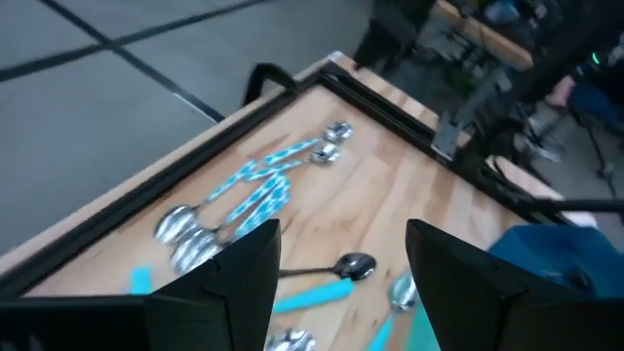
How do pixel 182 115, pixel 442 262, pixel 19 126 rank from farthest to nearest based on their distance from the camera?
pixel 182 115
pixel 19 126
pixel 442 262

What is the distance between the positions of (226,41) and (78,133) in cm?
123.4

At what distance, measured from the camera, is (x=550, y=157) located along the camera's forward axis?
2.570 metres

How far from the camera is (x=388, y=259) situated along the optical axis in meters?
0.458

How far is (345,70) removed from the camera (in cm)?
72.9

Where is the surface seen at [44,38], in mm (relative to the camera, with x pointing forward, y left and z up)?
(1627, 1409, 729)

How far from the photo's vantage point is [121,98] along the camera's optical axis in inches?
61.35

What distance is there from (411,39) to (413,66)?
8.300ft

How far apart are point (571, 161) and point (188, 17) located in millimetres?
3596

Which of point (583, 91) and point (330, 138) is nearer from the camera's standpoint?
point (330, 138)

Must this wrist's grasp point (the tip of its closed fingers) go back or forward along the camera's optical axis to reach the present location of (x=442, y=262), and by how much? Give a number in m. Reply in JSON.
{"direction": "back", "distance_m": 0.028}

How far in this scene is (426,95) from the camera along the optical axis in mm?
2456

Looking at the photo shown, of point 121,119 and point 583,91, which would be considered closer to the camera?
point 121,119

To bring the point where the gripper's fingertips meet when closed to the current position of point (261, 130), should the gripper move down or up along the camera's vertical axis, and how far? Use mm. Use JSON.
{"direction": "up", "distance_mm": 101}

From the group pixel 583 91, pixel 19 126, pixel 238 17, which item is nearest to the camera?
pixel 19 126

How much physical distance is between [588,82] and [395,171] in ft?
7.253

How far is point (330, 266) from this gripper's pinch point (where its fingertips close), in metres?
0.322

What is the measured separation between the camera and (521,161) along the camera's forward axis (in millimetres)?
2618

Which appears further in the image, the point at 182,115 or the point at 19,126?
the point at 182,115

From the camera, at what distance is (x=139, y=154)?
1.404 m

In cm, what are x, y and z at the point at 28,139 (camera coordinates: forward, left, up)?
(125.9, 115.4, 15.6)

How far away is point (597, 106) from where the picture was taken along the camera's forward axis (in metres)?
1.990

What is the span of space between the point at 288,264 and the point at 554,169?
319.1 cm

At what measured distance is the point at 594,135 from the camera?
12.127ft

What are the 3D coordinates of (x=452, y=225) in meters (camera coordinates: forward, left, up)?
(0.557, -0.244, -0.083)

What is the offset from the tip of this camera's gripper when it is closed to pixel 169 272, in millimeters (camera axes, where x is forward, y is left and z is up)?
(230, 168, -82)

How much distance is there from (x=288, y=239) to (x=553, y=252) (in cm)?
51.4
